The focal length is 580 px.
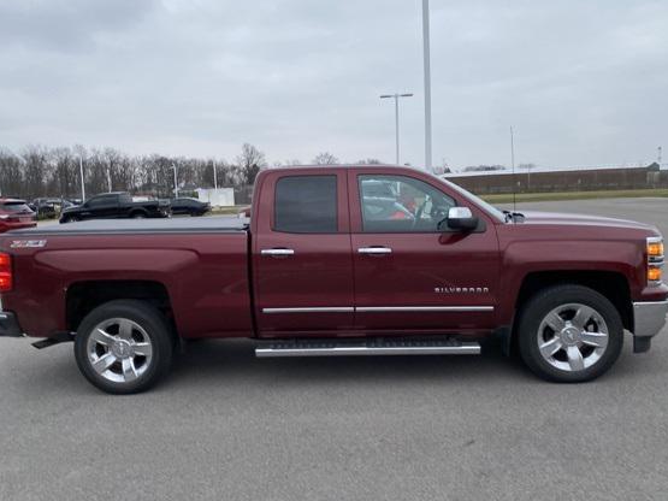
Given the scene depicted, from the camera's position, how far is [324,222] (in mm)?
4738

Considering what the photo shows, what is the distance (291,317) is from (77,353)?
176 cm

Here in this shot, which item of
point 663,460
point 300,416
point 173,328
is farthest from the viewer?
point 173,328

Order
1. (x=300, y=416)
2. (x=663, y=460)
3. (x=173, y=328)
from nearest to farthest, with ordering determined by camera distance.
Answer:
(x=663, y=460)
(x=300, y=416)
(x=173, y=328)

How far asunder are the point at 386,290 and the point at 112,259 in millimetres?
2208

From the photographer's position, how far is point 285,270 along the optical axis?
4.64 metres

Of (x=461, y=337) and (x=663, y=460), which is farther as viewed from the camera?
(x=461, y=337)

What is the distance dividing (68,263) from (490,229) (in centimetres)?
341

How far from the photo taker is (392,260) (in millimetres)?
4602

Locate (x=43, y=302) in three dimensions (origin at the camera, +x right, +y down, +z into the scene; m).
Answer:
(-2.36, 0.43, 4.78)

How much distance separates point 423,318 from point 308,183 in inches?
57.3

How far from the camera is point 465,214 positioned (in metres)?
4.40

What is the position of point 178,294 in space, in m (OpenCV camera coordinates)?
(-1.25, 0.35, 4.71)

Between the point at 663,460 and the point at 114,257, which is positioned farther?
the point at 114,257

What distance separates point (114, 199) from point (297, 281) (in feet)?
88.1

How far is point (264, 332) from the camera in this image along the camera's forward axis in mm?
4838

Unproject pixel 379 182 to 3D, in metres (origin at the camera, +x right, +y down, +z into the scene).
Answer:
(0.38, -0.57, 4.82)

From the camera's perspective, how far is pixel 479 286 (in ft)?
15.2

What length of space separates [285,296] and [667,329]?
4.37 meters

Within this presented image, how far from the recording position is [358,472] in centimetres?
341

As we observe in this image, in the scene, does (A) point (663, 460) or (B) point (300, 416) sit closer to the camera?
(A) point (663, 460)

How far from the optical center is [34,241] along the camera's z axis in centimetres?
475

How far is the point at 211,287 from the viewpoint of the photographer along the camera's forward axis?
4.69 meters
